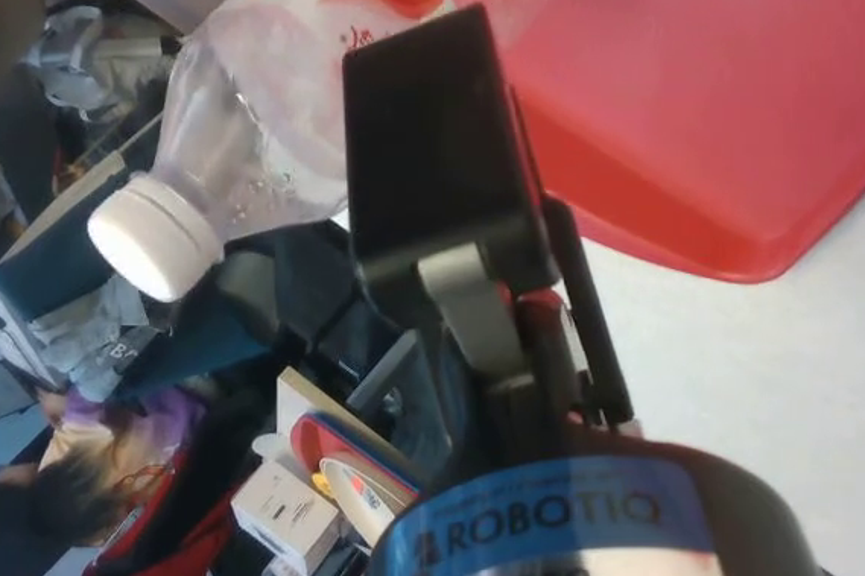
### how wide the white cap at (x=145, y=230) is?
About 3.0 cm.

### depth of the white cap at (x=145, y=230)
About 23.6 cm.

